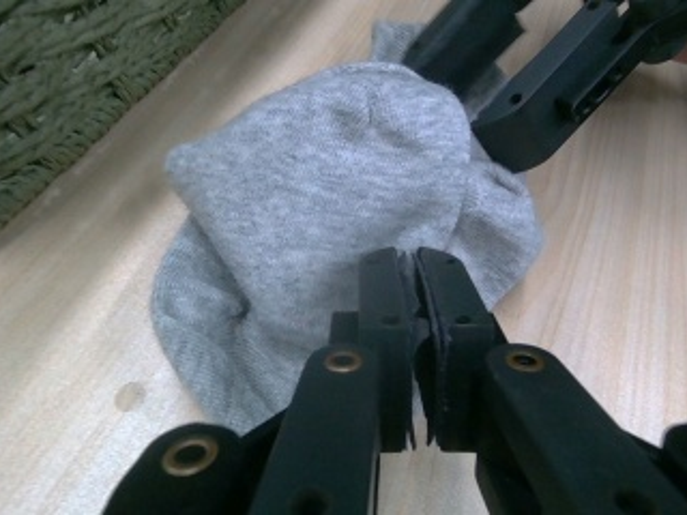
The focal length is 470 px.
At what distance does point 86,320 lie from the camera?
0.11 metres

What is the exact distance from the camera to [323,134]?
9.4cm

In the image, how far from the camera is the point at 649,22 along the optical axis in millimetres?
103

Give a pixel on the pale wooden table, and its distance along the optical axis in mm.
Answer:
(46, 322), 110 mm

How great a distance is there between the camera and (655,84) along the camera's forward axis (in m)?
0.21

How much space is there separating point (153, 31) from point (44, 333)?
0.297ft

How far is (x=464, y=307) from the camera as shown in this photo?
0.07 metres

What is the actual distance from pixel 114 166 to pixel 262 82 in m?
0.06

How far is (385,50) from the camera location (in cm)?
15.6

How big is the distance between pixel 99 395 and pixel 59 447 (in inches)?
0.47

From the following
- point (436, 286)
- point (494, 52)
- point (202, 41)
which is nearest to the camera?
point (436, 286)

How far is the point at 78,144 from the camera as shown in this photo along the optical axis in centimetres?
13.0

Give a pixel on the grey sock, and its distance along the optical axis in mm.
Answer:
(338, 202), 93 mm

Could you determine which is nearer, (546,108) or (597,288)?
(546,108)

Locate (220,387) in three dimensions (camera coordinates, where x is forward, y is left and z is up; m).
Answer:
(0.094, 0.024, -0.026)

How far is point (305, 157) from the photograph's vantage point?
0.314 ft

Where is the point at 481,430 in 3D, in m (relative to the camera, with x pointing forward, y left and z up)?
(0.072, -0.022, -0.027)

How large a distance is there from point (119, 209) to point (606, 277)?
0.15 metres
